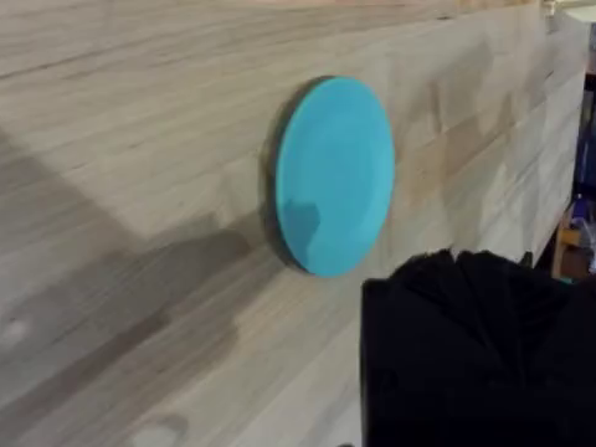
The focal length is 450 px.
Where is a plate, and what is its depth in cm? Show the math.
Position in the image: (334, 174)
Endpoints: (323, 277), (336, 76)
Span in pixels = √((336 − 323)² + (277 − 76)²) = 201 px
Real span ≈ 11.3 cm
Distance = focal length × real span ÷ span in pixels = 450 × 11.3 ÷ 201 = 25.3 cm
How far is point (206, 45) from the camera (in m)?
0.18
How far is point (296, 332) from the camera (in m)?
0.26
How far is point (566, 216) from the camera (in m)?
2.18
